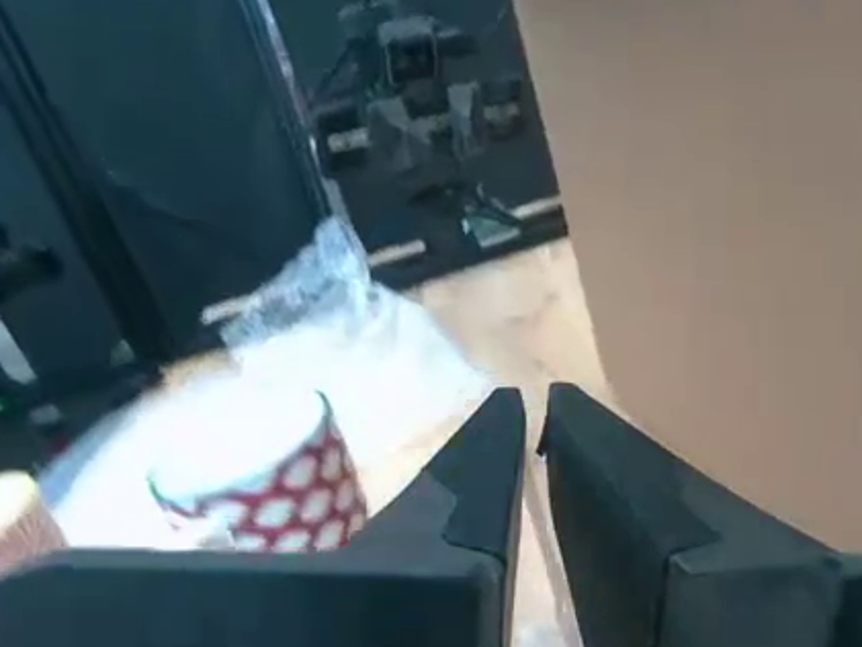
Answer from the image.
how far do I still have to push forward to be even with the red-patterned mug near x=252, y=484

13.6 cm

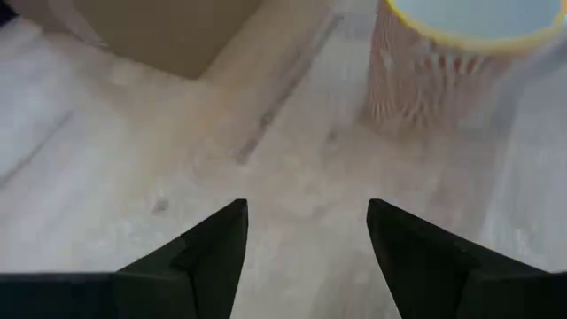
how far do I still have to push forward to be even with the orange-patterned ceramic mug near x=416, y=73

6.7 cm

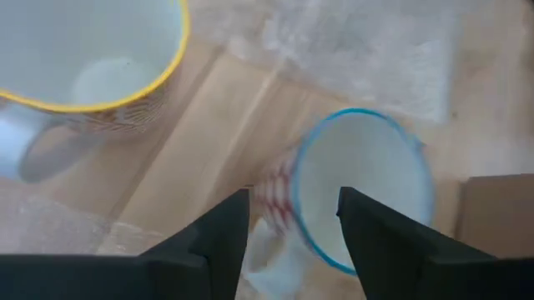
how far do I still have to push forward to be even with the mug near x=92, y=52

10.6 cm

